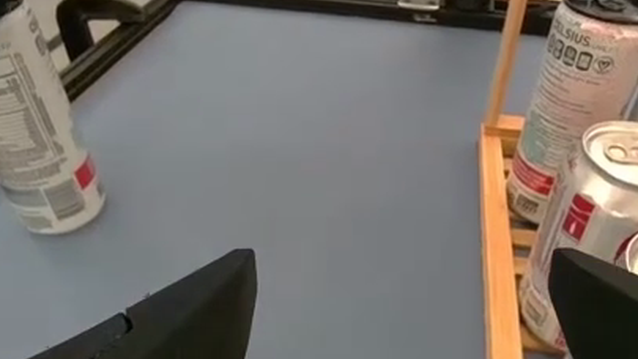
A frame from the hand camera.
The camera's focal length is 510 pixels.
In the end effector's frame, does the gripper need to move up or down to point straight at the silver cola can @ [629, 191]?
Down.
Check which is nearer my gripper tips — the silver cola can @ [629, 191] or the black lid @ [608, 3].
The silver cola can.
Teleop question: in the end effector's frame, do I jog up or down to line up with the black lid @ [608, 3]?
Up.
